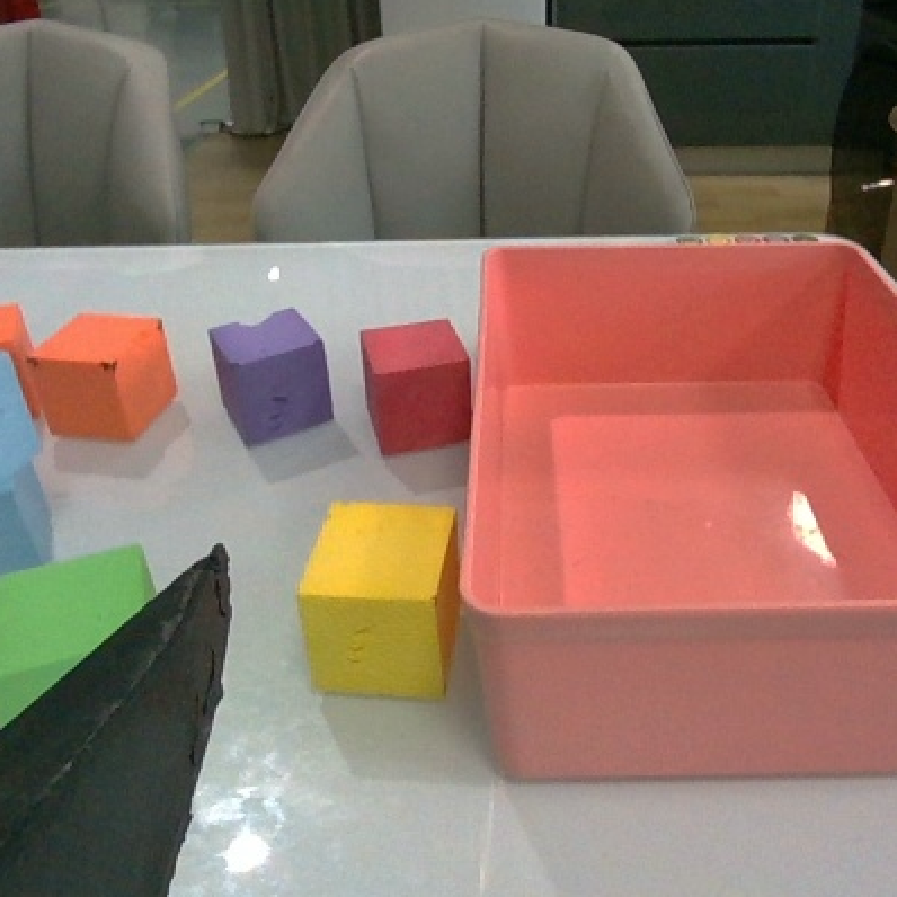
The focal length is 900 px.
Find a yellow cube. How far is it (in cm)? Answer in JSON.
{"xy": [379, 596], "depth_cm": 37.6}
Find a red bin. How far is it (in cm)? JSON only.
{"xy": [762, 684], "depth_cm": 33.2}
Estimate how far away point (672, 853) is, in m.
0.346
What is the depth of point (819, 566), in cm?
47.6
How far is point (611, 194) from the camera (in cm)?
103.1
